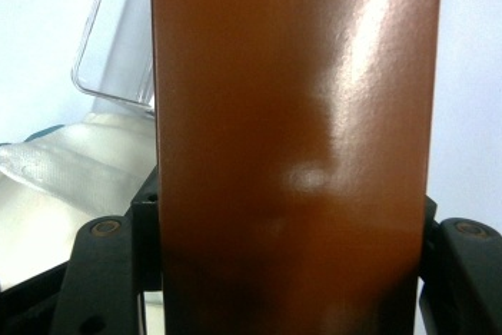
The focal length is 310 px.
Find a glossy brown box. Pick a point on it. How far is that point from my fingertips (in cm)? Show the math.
Where the fingertips would meet: pixel (268, 168), depth: about 11.2 cm
Glossy brown box: pixel (295, 148), depth: about 6.6 cm
Ahead = object depth - fingertip depth = 6.6 - 11.2 = -4.6 cm
Right of the fingertips: about 0.2 cm
Down from the fingertips: about -0.5 cm
Total distance = sqrt(ahead^2 + right^2 + down^2) = sqrt((-4.6)^2 + 0.2^2 + (-0.5)^2) = 4.6 cm
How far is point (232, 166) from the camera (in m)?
0.068
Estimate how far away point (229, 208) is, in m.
0.069
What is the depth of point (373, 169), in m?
0.067
